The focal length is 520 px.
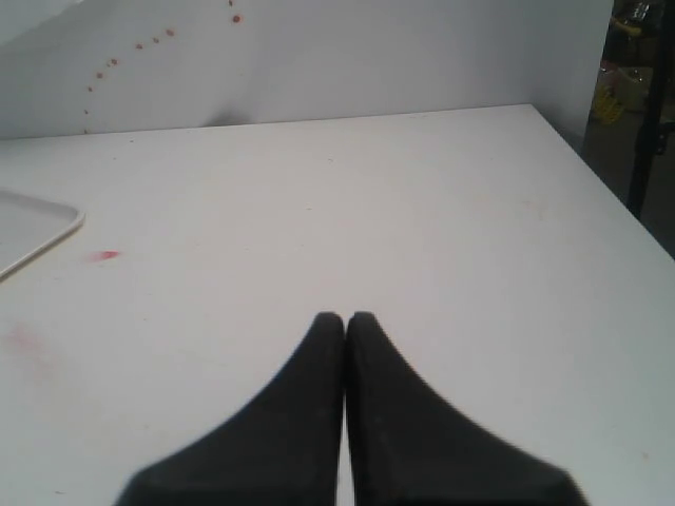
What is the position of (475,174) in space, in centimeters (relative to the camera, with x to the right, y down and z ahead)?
(15.1, -6.3, 56.8)

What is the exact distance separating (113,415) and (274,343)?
0.110m

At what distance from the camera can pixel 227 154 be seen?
0.657m

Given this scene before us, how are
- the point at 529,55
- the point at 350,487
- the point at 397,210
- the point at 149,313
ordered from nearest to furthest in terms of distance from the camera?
the point at 350,487
the point at 149,313
the point at 397,210
the point at 529,55

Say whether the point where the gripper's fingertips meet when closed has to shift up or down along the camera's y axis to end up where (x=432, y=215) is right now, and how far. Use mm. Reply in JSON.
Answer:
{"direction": "up", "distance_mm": 49}

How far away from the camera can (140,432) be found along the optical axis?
0.315 meters

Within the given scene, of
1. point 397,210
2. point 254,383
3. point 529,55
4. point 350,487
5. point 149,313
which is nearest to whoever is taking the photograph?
point 350,487

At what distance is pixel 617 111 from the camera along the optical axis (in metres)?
2.515

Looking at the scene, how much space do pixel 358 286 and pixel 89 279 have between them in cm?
23.2

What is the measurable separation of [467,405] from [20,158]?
2.123 ft

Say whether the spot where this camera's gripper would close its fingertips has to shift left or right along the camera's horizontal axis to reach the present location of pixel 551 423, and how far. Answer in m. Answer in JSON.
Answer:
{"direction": "right", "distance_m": 0.123}

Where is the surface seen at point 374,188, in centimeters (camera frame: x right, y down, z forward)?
(4.1, -4.7, 55.6)

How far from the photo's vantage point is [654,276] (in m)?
0.409

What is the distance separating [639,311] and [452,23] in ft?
1.438

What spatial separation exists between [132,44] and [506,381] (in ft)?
2.030

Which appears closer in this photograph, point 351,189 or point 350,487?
point 350,487

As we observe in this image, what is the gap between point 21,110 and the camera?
29.11 inches

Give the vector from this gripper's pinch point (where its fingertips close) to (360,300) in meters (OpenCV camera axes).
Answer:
(0.017, 0.020, 0.284)

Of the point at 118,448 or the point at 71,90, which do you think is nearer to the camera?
the point at 118,448

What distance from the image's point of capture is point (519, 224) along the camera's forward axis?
1.580 ft

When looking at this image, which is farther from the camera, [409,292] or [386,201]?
[386,201]

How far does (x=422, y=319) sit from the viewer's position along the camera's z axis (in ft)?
1.254

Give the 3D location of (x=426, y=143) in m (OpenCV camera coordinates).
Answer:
(0.112, -0.109, 0.645)

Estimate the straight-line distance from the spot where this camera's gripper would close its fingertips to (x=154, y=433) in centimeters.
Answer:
23.9

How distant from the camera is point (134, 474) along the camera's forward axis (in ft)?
0.956

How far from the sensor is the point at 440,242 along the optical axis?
46.3 cm

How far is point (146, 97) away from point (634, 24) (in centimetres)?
268.3
